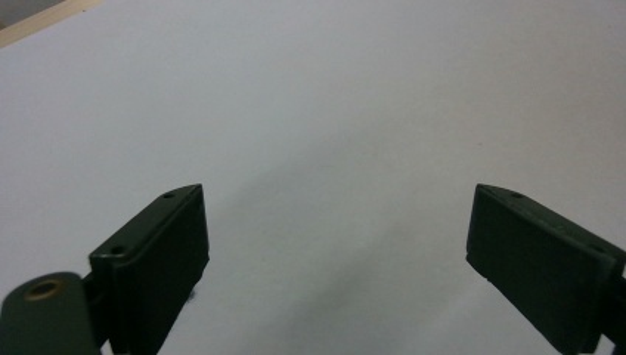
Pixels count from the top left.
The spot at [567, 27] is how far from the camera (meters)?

In this image, the depth of the spot at [567, 27] is roughly 0.219 metres.

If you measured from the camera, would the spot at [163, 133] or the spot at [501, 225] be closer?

From the camera's viewpoint, the closer of the spot at [163, 133] and the spot at [501, 225] is the spot at [501, 225].

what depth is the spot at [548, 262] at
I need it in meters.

The range from the camera to the spot at [548, 262] is 0.074 metres.

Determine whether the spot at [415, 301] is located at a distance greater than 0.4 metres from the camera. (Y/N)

N

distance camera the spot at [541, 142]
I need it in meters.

The spot at [541, 142] appears at a camera distance of 0.177 metres.

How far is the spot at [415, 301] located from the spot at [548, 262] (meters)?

Between the spot at [415, 301] and the spot at [548, 262], the distance is 0.081 metres.

